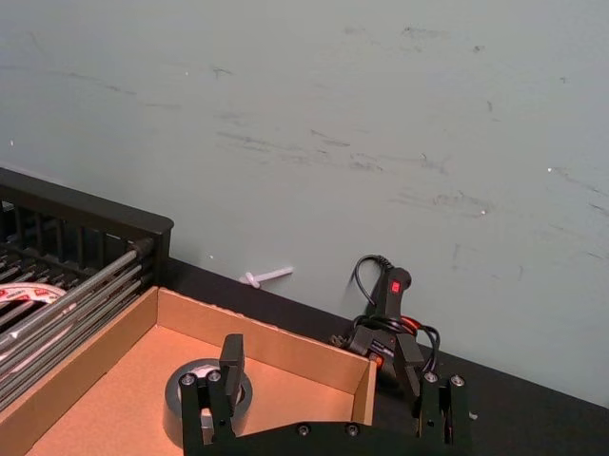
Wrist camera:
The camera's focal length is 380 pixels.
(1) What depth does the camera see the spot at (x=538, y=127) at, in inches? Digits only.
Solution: 12.0
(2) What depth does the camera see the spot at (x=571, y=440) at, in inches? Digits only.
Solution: 12.5
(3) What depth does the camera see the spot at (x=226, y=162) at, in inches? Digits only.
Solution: 15.6
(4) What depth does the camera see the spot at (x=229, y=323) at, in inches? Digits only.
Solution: 12.7
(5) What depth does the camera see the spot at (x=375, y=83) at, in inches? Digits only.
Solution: 12.9
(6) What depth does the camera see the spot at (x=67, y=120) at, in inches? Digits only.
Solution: 17.1
